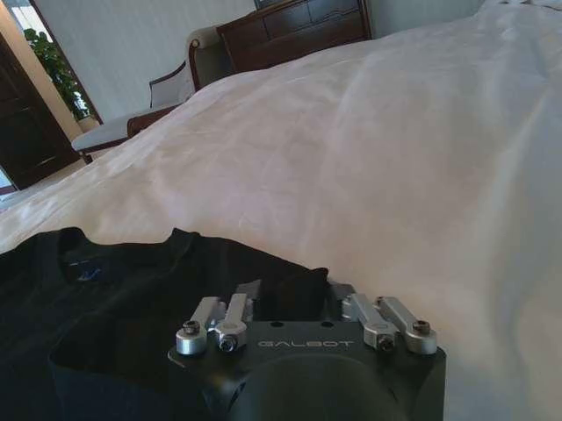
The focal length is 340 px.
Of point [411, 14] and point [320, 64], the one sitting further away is point [411, 14].
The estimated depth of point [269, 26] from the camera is 260.8 centimetres.
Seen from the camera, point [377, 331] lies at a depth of 12.3 centimetres.
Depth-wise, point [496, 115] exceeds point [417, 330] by 22.1 centimetres.
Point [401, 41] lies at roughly 89.9 centimetres from the camera.
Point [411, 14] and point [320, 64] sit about 232.5 centimetres from each other.
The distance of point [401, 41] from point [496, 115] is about 66.5 centimetres.
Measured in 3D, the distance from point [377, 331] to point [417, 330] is 1.6 centimetres.
